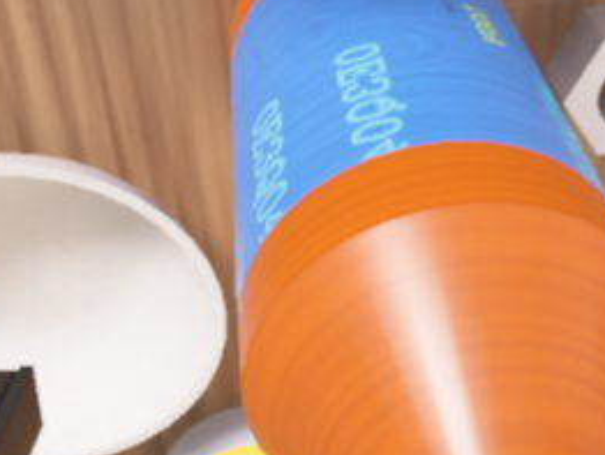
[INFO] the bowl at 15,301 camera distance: 28 cm
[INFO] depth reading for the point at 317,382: 14 cm
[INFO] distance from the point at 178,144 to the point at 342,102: 10 cm
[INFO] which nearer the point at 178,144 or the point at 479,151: the point at 479,151
